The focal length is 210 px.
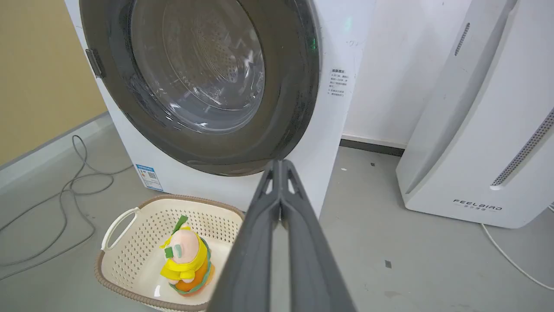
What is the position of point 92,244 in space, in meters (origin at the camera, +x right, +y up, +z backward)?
(-0.546, -0.272, -0.613)

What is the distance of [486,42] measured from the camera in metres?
0.43

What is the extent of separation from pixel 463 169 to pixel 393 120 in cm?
38.4

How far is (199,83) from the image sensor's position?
50.0 centimetres

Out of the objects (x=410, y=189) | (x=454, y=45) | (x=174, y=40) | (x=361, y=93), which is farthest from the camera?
(x=361, y=93)

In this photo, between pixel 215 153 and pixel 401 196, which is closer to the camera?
pixel 215 153

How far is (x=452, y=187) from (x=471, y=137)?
0.18 meters

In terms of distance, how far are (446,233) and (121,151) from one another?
1331 mm

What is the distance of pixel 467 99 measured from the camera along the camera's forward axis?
502mm

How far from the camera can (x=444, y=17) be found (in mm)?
673

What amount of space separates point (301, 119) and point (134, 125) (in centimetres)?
42.7

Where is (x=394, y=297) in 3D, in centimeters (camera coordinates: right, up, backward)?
(30.6, -36.8, -52.9)

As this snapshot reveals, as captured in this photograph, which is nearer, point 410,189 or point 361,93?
point 410,189

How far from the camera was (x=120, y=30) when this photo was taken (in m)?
0.41

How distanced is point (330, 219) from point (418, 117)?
1.886 feet

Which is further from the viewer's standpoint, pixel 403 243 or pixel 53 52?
pixel 53 52

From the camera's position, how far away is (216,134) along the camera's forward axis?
0.50 meters

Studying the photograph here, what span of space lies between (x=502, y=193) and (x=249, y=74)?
783 mm

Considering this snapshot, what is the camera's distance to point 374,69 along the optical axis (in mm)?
816

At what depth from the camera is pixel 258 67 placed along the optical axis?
0.43m

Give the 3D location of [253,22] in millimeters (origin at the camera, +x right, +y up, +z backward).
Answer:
(-33, 200, -322)

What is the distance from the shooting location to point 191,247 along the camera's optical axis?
1.533 ft

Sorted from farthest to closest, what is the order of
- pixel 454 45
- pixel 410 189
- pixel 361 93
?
1. pixel 361 93
2. pixel 410 189
3. pixel 454 45
